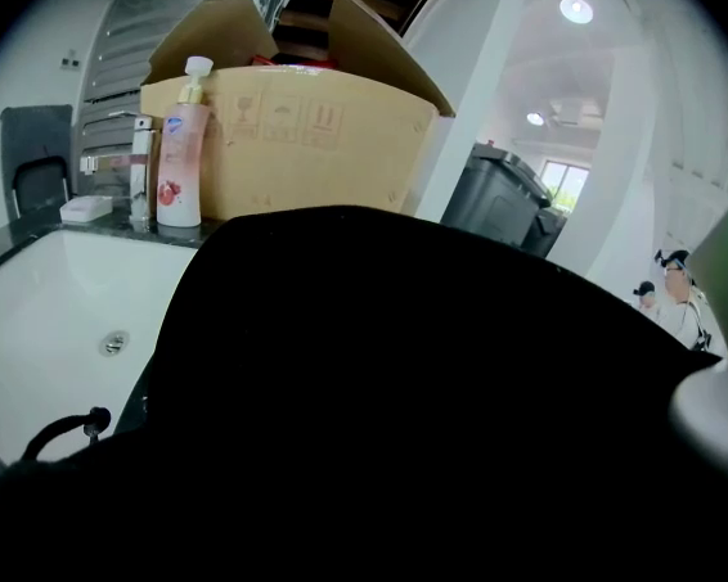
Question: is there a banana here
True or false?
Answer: false

Question: Is a brown box visible? True or false?
Answer: true

Question: What's the distance from my viewpoint to the surface at (279, 158)? [centimetres] Spell it out.
Answer: twenty-six centimetres

Question: Report the depth value at the surface at (270, 127). [centimetres] Spell it out.
Answer: twenty-two centimetres

